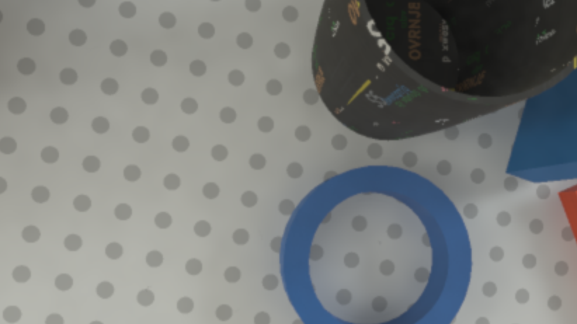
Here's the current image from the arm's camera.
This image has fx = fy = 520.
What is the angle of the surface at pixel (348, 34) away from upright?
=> 0°
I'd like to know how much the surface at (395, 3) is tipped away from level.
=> 0°
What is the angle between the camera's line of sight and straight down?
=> 8°
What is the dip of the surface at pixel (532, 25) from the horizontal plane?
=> 89°
